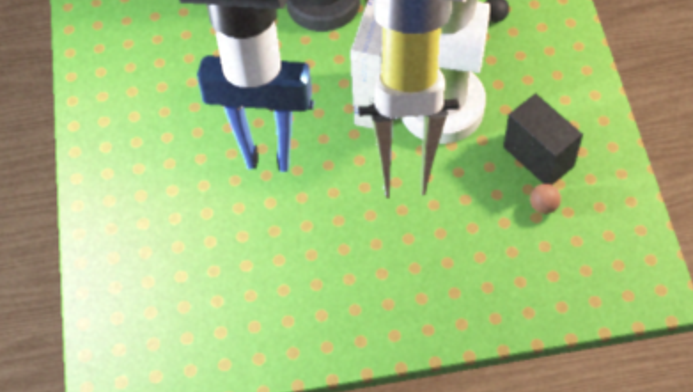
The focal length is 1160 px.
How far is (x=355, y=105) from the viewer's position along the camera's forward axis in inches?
62.29

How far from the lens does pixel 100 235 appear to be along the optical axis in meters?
1.56

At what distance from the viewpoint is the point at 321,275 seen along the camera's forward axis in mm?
1519

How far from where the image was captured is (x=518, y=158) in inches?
62.36

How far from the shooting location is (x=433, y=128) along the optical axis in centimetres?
110.3

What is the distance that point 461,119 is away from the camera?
1584 mm

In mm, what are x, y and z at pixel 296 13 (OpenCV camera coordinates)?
(-72, -266, 1684)

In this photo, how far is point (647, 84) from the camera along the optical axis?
2632 mm

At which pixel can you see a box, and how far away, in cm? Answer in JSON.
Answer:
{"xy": [543, 139], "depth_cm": 150.4}

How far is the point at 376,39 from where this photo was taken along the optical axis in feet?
4.85
